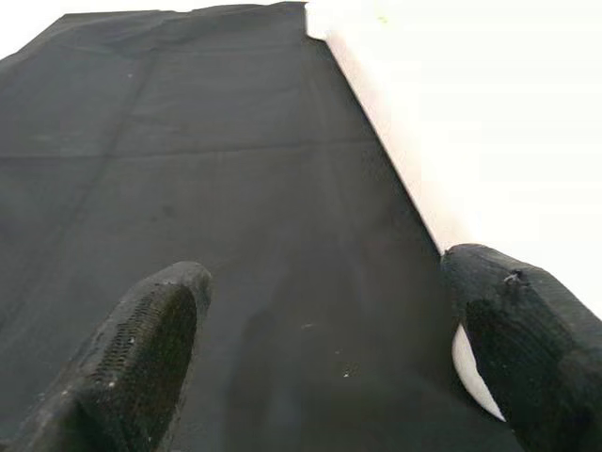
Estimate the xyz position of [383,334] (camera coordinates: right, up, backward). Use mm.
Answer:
(37, -51, -179)

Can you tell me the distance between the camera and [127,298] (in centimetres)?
7.7

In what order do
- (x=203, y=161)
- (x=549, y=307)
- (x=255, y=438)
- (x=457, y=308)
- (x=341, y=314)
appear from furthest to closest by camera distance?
(x=203, y=161), (x=341, y=314), (x=255, y=438), (x=457, y=308), (x=549, y=307)

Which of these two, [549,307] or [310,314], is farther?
[310,314]

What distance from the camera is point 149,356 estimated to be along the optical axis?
2.67 inches

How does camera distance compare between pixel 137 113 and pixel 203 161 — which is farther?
pixel 137 113

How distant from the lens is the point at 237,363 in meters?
0.172

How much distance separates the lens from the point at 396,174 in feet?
0.879

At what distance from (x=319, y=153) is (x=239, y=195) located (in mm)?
74

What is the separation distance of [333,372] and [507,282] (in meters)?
0.109

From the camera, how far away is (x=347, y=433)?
0.148m

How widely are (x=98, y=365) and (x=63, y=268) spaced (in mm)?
190

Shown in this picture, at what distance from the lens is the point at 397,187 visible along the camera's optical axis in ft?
0.852

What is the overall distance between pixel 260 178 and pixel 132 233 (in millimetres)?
91

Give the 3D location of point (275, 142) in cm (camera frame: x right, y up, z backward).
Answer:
(-2.3, 6.6, -30.3)

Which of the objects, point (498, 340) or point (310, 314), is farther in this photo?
point (310, 314)

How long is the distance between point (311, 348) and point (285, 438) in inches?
1.56

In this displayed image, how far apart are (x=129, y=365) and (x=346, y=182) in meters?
0.218

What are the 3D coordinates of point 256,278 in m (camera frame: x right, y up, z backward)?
(-0.026, -0.029, -0.208)

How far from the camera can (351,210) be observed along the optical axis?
244mm

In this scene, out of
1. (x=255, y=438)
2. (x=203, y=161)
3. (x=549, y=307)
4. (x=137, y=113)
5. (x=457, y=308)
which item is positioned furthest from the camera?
(x=137, y=113)

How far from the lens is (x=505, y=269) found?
77 mm

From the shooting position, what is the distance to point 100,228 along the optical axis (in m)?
0.240
